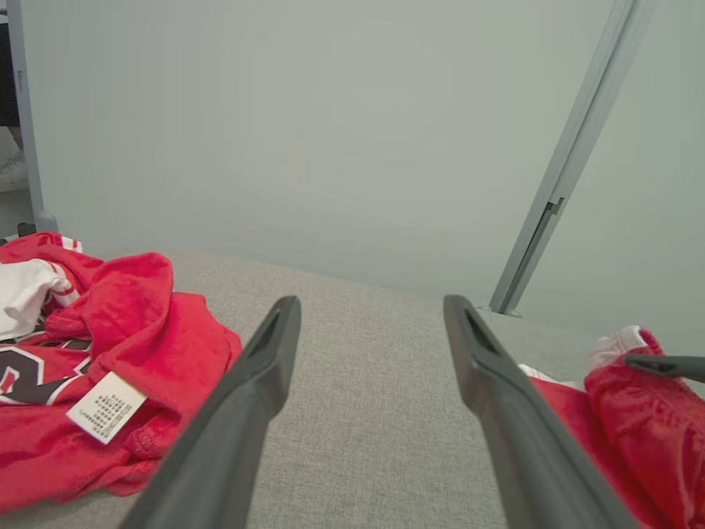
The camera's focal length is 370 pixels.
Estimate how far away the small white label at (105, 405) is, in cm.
18.5
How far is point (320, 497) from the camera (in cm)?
20.2
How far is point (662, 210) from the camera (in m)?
0.688
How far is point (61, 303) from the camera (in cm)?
24.7
